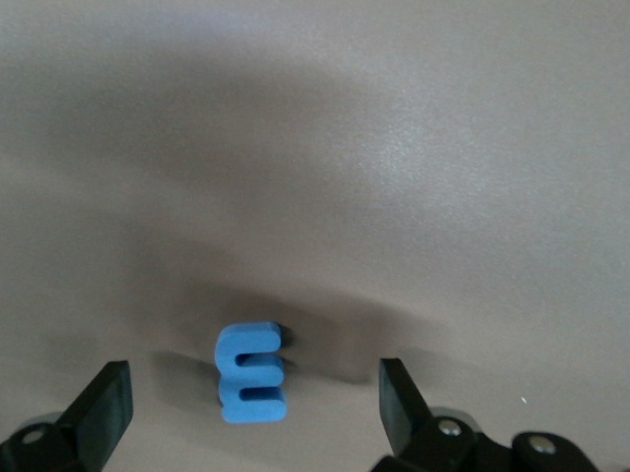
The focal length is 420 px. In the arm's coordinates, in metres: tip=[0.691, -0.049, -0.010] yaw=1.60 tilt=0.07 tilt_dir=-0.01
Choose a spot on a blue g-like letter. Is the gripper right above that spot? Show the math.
Blue g-like letter: at (251, 395)
Going straight down, the gripper lands at: (256, 365)
Error right in the image ≈ -0.001 m
Error up in the image ≈ -0.007 m
Image right, in the arm's axes = (cos(yaw), sin(yaw)) = (cos(1.60), sin(1.60)) = (-0.029, 1.000)
Image up, in the arm's axes = (-sin(yaw), cos(yaw)) = (-1.000, -0.029)
Move = error right × image right + error up × image up = -0.001 × (-0.029, 1.000) + (-0.007) × (-1.000, -0.029) = (0.007, -0.001) m
Goal = tip + move = (0.691, -0.049) + (0.007, -0.001) = (0.698, -0.050) m
Length of the move = √(0.007² + (-0.001)²) = 0.007 m
Lined up (within 0.02 m)? 0.007 < 0.02, so yes
